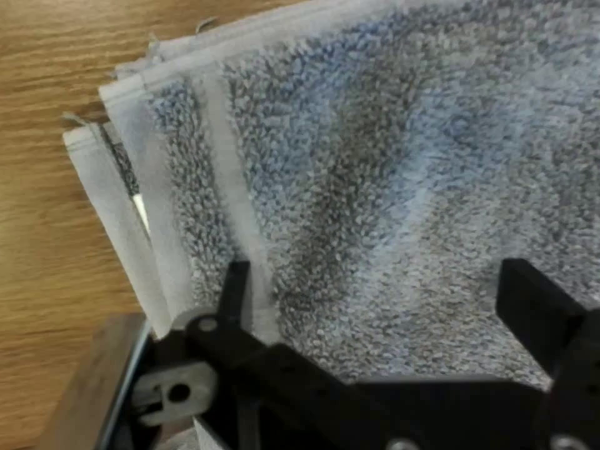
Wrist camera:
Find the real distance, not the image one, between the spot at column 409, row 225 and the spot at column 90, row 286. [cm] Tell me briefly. Around 13.1 cm, point to point.
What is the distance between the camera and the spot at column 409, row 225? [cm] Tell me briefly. 18.0 cm from the camera.
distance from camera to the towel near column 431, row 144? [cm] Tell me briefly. 17.2 cm or so.
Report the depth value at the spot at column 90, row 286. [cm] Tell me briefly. Its depth is about 18.6 cm.
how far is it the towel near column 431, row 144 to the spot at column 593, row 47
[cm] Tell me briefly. Just about 6.5 cm.
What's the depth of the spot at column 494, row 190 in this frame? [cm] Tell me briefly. Around 18.0 cm.
